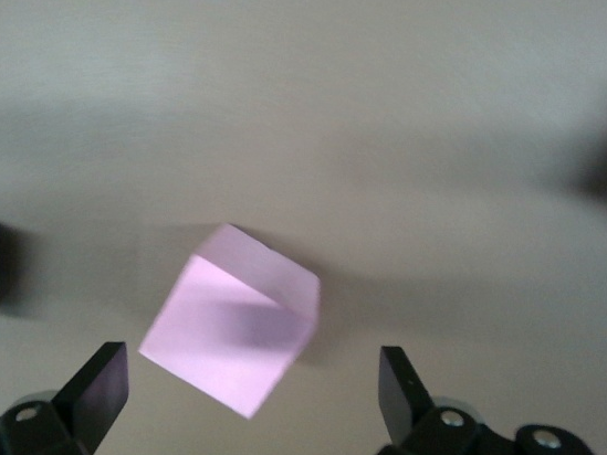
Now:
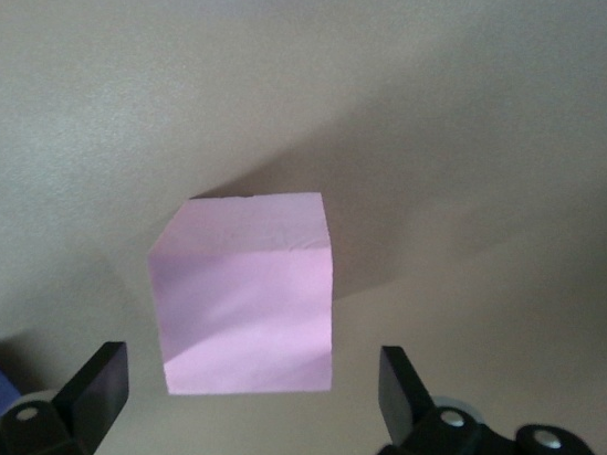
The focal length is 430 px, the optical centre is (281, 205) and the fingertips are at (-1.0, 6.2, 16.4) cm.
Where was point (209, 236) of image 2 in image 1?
[237, 264]
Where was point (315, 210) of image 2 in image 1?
[312, 288]
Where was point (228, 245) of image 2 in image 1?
[248, 279]
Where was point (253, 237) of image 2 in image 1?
[266, 284]
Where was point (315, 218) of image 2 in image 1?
[310, 294]
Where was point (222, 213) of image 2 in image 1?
[250, 252]
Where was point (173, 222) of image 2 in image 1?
[214, 234]
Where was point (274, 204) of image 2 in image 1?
[287, 267]
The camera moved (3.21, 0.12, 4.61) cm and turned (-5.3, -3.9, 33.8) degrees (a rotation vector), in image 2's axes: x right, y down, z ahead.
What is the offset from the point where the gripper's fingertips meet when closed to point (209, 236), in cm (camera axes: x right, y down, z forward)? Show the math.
Same point in image 1: (237, 264)
Lens distortion: small
Without the rotation = (237, 264) rotated by (5.3, 3.9, -33.8) degrees = (293, 232)
Disparity in x = 293 - 209 = 84 px
Pixels from centre = 293 - 281 = 12 px
Depth = (focal length * move right - pixels from centre * move ahead) / disparity = (430 * 3.21 - 12 * 4.61) / 84 = (1380.3 - 55.32) / 84 = 1324.98 / 84 = 15.8 cm
Right of the camera = (x - centre x) * depth / focal length = (209 - 281) * 15.8 / 430 = -2.6 cm
Down from the camera = (y - centre y) * depth / focal length = (236 - 205) * 15.8 / 430 = 1.1 cm
Offset = (right, down, depth) - fingertips = (-2.6, 1.1, 15.8) - (-1.0, 6.2, 16.4) = (-1.6, -5.1, -0.6) cm
Between the fingers? no
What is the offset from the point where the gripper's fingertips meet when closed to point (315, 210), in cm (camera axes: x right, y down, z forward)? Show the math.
Same point in image 1: (312, 288)
Lens distortion: small
Without the rotation = (312, 288) rotated by (5.3, 3.9, -33.8) degrees = (369, 211)
Disparity in x = 369 - 315 = 54 px
Pixels from centre = 369 - 281 = 88 px
Depth = (focal length * move right - pixels from centre * move ahead) / disparity = (430 * 3.21 - 88 * 4.61) / 54 = (1380.3 - 405.68) / 54 = 974.62 / 54 = 18.0 cm
Right of the camera = (x - centre x) * depth / focal length = (315 - 281) * 18.0 / 430 = 1.4 cm
Down from the camera = (y - centre y) * depth / focal length = (210 - 205) * 18.0 / 430 = 0.2 cm
Offset = (right, down, depth) - fingertips = (1.4, 0.2, 18.0) - (-1.0, 6.2, 16.4) = (2.4, -6.0, 1.6) cm
Between the fingers? no
